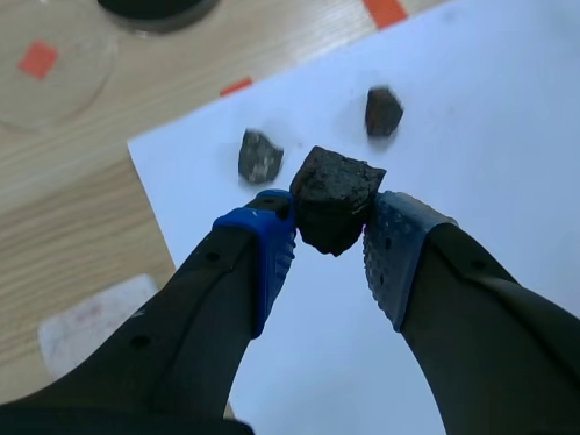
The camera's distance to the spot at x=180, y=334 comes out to 3.0 inches.
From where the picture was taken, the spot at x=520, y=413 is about 3.0 inches away.
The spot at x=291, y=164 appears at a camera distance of 9.8 inches.
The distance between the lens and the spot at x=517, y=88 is 10.1 inches.
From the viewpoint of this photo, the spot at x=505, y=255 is 9.3 inches away.
